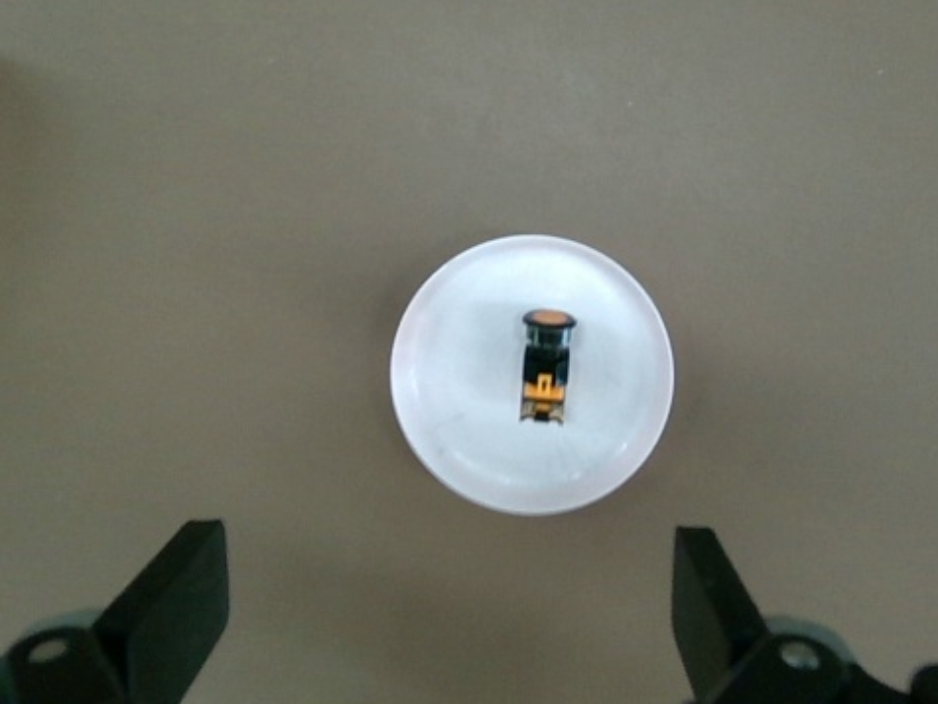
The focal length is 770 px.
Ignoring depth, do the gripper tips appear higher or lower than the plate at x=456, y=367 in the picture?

lower

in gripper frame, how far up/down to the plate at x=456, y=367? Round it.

down by 5 cm

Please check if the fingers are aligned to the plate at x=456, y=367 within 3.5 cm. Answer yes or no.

no

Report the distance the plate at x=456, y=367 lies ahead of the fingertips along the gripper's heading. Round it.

35 cm

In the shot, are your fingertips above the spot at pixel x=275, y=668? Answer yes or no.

yes

